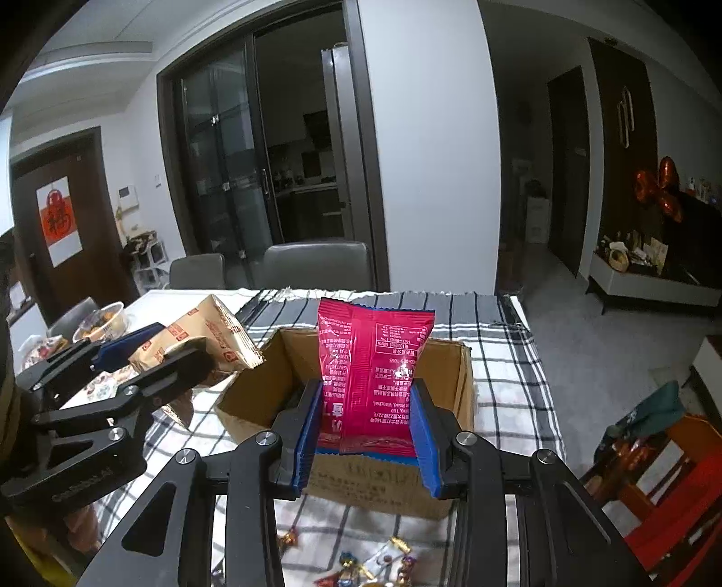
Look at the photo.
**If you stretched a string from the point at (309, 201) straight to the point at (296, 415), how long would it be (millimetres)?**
3648 millimetres.

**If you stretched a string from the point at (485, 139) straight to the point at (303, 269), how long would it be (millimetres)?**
1020 millimetres.

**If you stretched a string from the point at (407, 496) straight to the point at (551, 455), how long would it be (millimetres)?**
189 millimetres.

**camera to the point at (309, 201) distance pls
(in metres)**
3.363 metres.

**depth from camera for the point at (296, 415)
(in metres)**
0.091 metres.

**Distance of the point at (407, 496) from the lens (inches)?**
8.1 inches.

